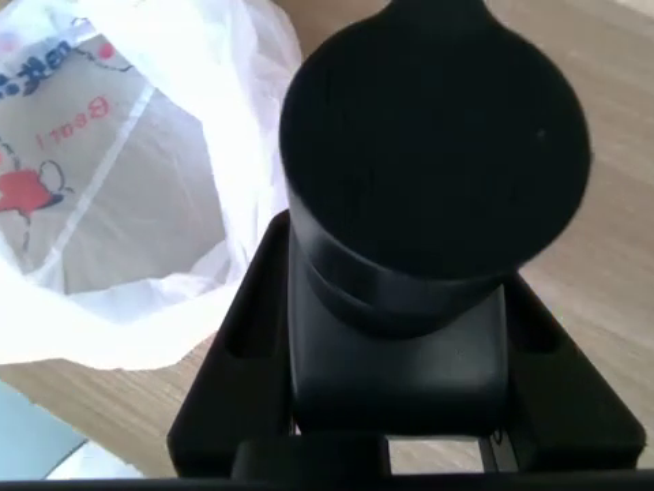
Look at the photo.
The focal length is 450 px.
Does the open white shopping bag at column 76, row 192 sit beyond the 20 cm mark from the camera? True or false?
true
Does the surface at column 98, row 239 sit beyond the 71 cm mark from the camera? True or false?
false
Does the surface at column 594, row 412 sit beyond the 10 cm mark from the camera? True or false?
false
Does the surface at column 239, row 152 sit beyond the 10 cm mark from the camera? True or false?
true
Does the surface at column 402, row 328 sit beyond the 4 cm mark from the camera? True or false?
true
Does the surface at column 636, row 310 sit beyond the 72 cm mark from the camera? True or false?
false
